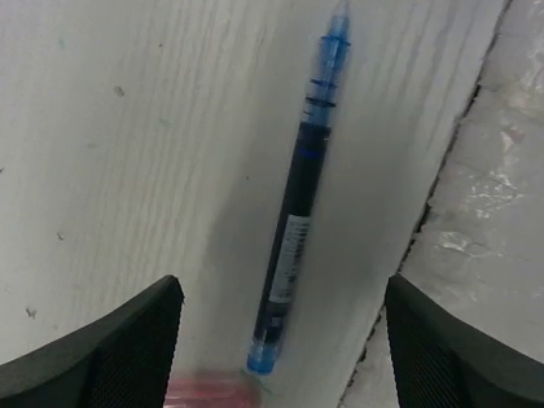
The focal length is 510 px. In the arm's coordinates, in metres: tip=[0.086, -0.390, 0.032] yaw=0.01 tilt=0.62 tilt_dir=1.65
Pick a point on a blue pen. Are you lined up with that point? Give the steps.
Blue pen: at (314, 134)
Spot straight below the gripper: (282, 289)
Gap right in the picture ≈ 0.009 m
Gap up in the picture ≈ 0.050 m
Picture right, in the arm's axes = (cos(yaw), sin(yaw)) = (cos(0.01), sin(0.01)) = (1.000, 0.010)
Picture up, in the arm's axes = (-sin(yaw), cos(yaw)) = (-0.010, 1.000)
Move = gap right * picture right + gap up * picture up = 0.009 * (1.000, 0.010) + 0.050 * (-0.010, 1.000) = (0.008, 0.050) m
Goal = tip + move = (0.086, -0.390) + (0.008, 0.050) = (0.094, -0.340) m
Length of the move = sqrt(0.008^2 + 0.050^2) = 0.051 m
Lined up (within 0.02 m)? 0.051 >= 0.02, so no
